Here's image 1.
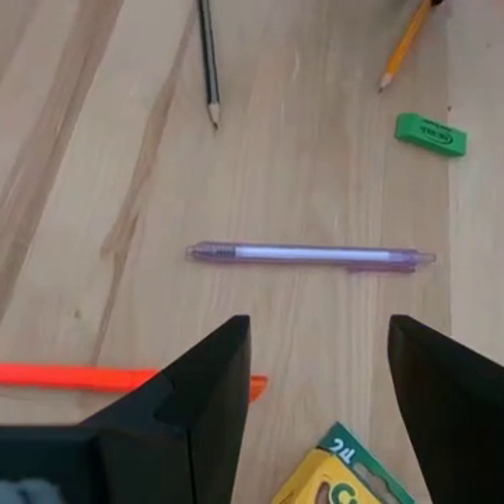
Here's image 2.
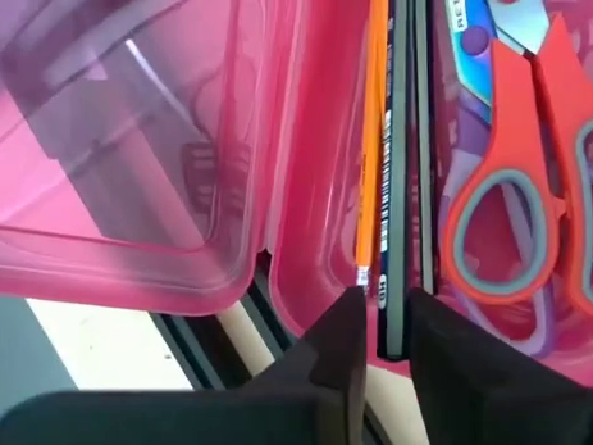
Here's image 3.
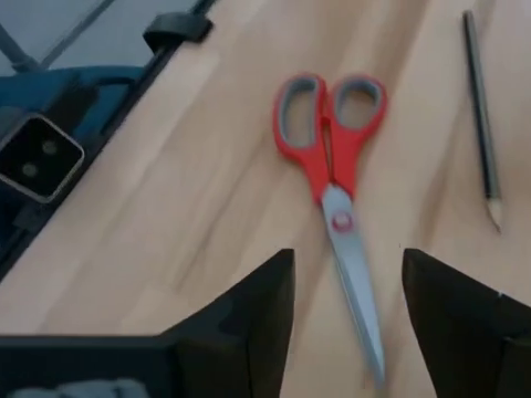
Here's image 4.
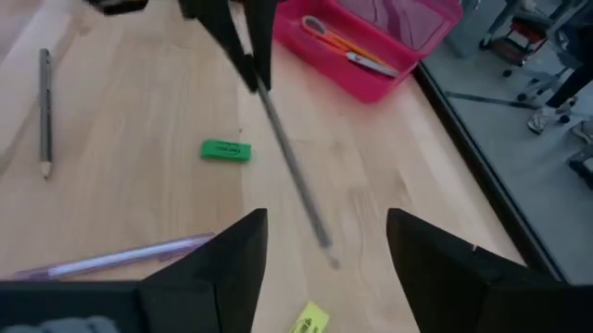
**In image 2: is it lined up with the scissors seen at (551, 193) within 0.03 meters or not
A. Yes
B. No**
B

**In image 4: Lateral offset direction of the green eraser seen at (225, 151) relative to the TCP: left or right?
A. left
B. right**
A

